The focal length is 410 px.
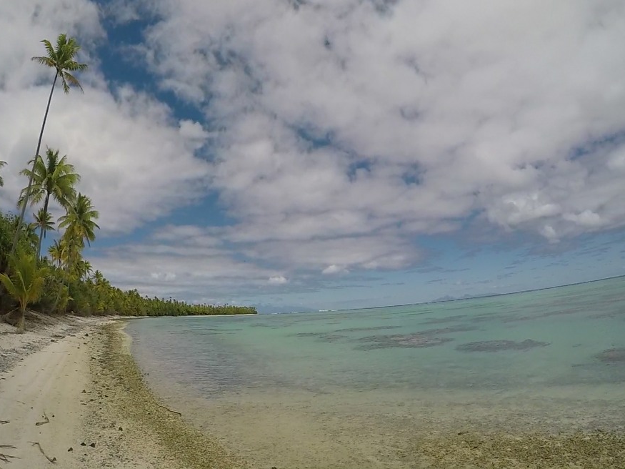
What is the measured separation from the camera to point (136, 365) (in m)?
16.0

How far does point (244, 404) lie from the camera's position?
1037 centimetres

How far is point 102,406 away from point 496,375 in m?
11.2

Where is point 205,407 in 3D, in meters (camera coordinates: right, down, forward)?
(-2.64, 4.26, 9.91)

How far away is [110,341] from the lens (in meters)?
24.4

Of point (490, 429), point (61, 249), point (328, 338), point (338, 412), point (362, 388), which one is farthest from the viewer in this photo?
point (61, 249)

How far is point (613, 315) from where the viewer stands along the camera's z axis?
2877 centimetres

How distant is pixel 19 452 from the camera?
5341 millimetres

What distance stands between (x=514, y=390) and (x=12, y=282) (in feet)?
75.0

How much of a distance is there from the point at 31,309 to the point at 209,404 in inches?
1107

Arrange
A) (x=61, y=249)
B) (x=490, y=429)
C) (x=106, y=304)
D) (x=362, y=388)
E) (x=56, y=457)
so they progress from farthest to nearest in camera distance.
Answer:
(x=106, y=304), (x=61, y=249), (x=362, y=388), (x=490, y=429), (x=56, y=457)

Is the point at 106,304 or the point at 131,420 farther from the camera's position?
the point at 106,304

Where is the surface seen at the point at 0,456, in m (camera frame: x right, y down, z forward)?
(-3.97, 2.82, 5.04)

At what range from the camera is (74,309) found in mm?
47933

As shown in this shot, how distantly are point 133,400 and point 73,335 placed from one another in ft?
60.4

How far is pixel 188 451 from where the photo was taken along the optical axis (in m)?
6.74

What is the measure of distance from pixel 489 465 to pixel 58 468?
240 inches

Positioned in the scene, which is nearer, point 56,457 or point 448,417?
point 56,457

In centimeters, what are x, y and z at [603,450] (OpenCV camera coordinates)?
(461, 342, 662)

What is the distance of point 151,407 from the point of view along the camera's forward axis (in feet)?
30.5

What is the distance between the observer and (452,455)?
22.0 ft

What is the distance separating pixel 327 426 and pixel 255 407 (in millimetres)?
2361

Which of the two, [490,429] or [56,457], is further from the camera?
[490,429]
